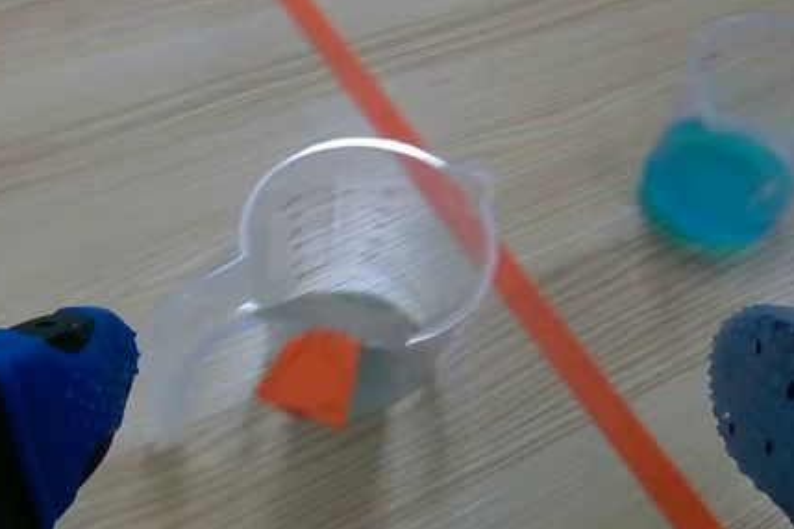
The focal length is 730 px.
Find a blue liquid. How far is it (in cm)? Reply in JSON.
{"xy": [717, 187], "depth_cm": 35.7}
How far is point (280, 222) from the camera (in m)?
0.297
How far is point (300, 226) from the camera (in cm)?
31.2
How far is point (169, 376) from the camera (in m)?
0.321
